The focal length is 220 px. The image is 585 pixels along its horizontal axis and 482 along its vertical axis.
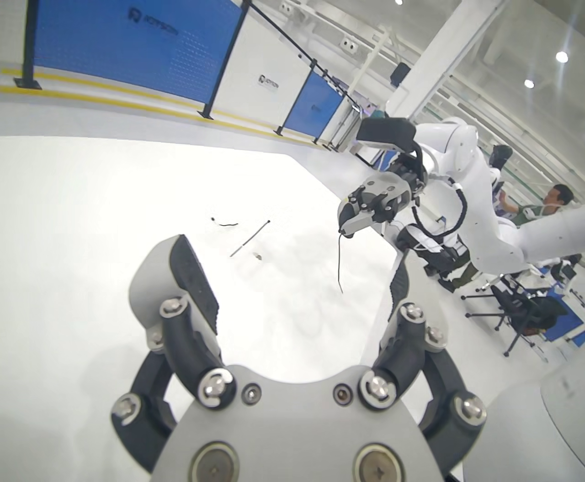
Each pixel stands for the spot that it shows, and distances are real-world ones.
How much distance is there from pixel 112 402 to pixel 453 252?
3.415 m

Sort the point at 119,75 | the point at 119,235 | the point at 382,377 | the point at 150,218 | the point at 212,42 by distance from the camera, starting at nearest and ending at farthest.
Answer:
the point at 382,377
the point at 119,235
the point at 150,218
the point at 119,75
the point at 212,42

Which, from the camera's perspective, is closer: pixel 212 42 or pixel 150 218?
pixel 150 218

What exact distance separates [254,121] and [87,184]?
118.22 inches

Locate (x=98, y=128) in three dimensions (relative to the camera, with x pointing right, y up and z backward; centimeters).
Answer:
(-126.8, 71.6, -130.5)

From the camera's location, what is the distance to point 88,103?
1.418 metres

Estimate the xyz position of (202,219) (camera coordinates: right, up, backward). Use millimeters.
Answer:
(-165, 38, -373)

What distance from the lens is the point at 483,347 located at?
2.115 metres

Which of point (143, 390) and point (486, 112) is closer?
point (143, 390)

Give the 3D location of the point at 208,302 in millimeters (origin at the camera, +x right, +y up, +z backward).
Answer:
(-40, -27, -97)

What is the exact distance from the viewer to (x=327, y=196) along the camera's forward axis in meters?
0.821

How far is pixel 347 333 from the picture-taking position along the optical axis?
14.42 inches

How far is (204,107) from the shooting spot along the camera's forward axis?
2.217 metres

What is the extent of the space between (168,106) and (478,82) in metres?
5.316

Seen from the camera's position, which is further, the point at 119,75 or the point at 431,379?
the point at 119,75

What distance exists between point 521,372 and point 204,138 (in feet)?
13.393

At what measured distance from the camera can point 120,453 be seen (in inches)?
5.66

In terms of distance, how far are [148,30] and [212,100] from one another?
79.9cm

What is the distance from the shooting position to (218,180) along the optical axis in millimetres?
491

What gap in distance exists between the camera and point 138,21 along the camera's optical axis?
136.1cm

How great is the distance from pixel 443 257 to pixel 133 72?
3.660 metres

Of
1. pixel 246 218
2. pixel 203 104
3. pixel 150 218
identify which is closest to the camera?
pixel 150 218

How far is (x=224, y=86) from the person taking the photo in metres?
2.220
